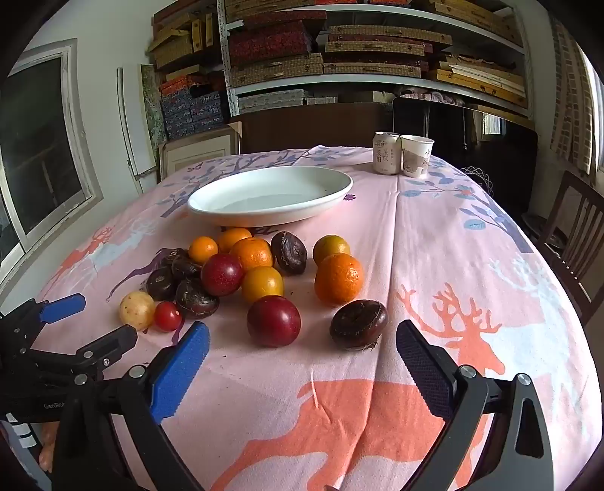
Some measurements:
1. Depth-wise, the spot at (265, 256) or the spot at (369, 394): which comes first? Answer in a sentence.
The spot at (369, 394) is nearer the lens.
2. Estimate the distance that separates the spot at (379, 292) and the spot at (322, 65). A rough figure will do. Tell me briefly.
Somewhere around 127 cm.
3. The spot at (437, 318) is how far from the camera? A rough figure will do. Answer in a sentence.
The camera is 16 cm from the spot at (437, 318).
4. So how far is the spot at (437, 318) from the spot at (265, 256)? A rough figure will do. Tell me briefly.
Roughly 16 cm.
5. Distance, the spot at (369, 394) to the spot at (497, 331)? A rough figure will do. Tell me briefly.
approx 13 cm
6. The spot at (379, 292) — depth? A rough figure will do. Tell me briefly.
Around 20 cm.
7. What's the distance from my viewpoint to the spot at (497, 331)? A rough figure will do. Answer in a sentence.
The camera is 14 cm from the spot at (497, 331).
